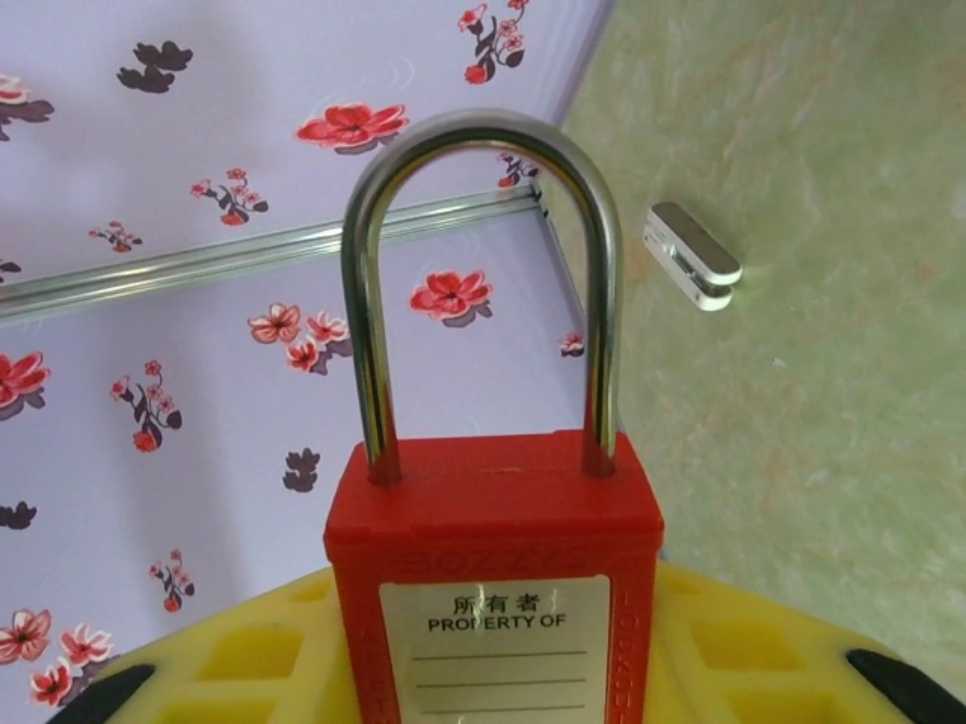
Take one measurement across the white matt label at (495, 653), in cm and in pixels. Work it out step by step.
Physical span: about 2.6 cm
Edge pixels: (392, 657), (607, 649)
Span in pixels = sqrt((607 - 392)^2 + (657 - 649)^2) = 215 px
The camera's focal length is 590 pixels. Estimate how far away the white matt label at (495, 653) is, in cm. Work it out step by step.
Depth = focal length * physical span / span in pixels = 590 * 2.6 / 215 = 7.1 cm
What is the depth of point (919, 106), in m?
0.293
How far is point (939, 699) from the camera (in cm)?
5.5
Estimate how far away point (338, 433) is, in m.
0.774
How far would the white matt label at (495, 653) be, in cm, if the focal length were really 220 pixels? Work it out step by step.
Depth = focal length * physical span / span in pixels = 220 * 2.6 / 215 = 2.7 cm
